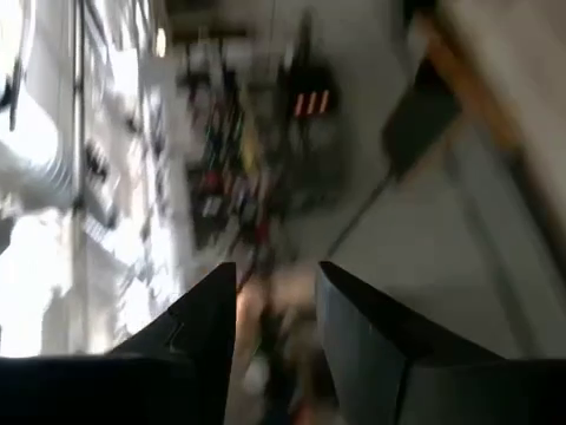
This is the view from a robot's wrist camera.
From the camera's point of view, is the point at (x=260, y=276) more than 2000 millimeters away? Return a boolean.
true
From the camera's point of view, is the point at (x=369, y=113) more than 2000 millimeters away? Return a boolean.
true
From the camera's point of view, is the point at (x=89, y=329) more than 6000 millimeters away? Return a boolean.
false
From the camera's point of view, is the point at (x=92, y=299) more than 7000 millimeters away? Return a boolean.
false
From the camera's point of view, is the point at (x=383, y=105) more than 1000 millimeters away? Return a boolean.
true
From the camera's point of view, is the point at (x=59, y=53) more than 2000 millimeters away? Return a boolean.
true
